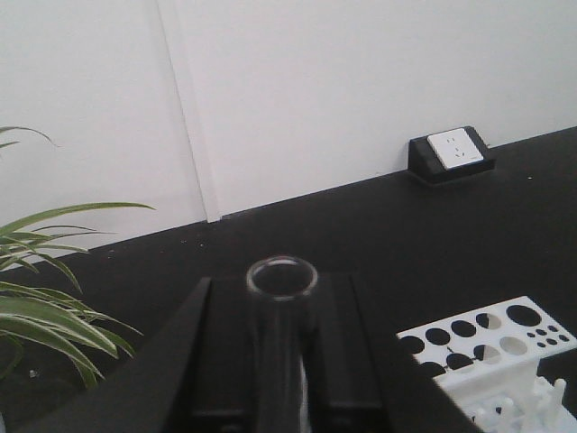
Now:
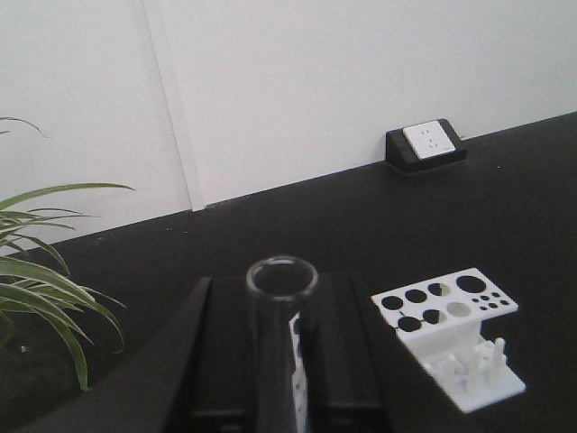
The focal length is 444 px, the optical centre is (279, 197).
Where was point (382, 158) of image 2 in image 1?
[405, 167]
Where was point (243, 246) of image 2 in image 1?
hidden
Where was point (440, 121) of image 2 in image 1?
[466, 128]
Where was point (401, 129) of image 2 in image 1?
[426, 137]
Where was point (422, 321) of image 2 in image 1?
[473, 359]
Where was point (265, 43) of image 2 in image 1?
[286, 47]
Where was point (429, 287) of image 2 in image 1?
[477, 318]
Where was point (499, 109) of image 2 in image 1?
[528, 116]
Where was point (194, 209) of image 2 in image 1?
[209, 220]
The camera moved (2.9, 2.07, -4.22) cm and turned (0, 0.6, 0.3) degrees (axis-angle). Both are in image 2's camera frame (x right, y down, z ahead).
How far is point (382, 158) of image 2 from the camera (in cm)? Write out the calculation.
In image 1: (405, 167)
Lens distortion: small
Corrected for the turn = (405, 167) rotated by (0, -0.6, -0.3) degrees = (400, 166)
Shift in x = 400 - 382 = 18 px
Pixels from centre = 400 - 279 = 121 px
Depth = (focal length * move right - pixels from centre * move ahead) / shift = (444 * 2.9 - 121 * (-4.22)) / 18 = (1287.6 - (-510.62)) / 18 = 1798.22 / 18 = 99.9 cm
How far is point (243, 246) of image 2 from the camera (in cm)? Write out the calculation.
In image 1: hidden, so can't triangulate
Estimated depth: about 77.3 cm
